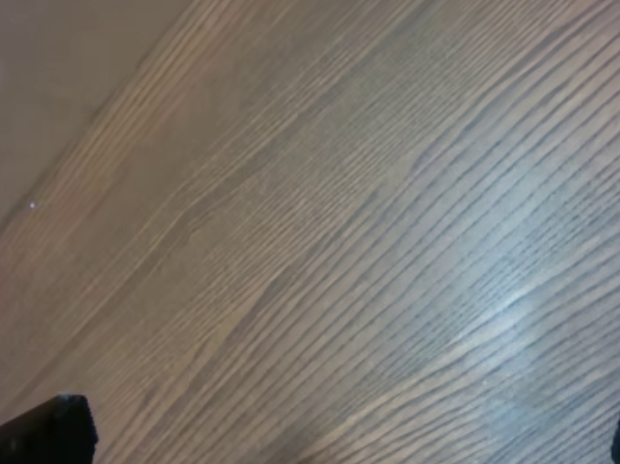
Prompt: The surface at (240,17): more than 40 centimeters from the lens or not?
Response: yes

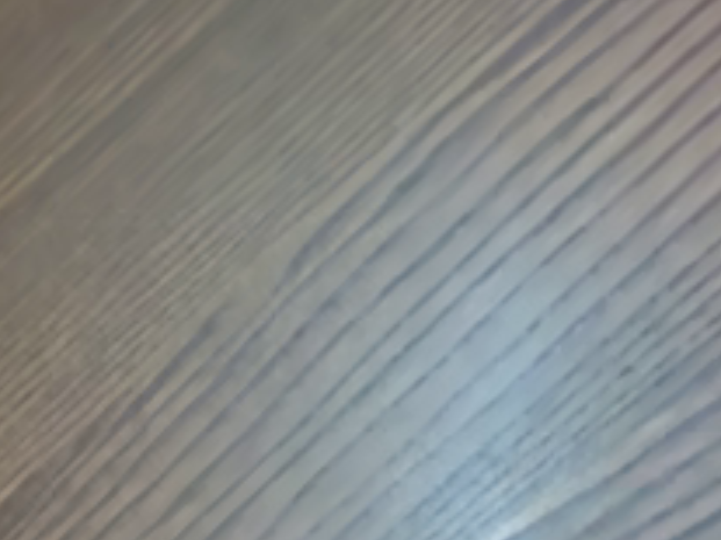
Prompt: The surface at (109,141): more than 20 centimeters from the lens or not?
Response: yes

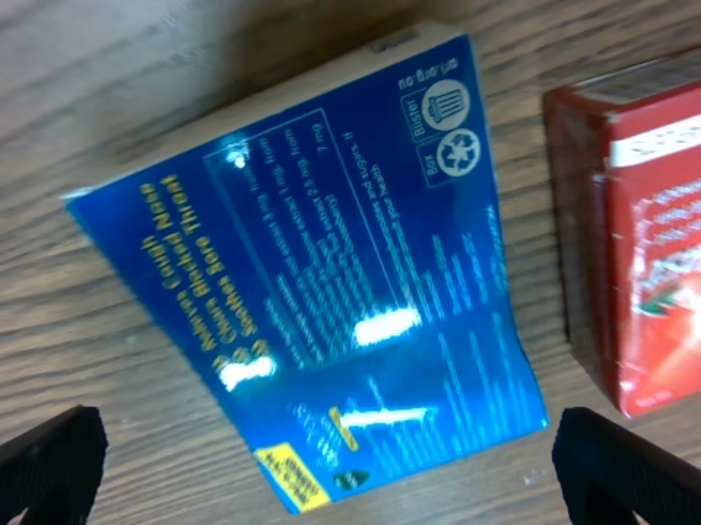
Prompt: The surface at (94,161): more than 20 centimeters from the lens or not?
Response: no

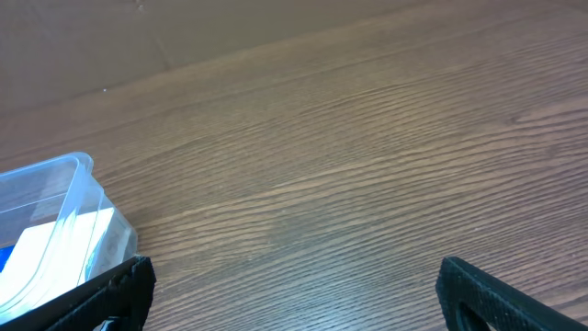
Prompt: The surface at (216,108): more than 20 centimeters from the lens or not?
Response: yes

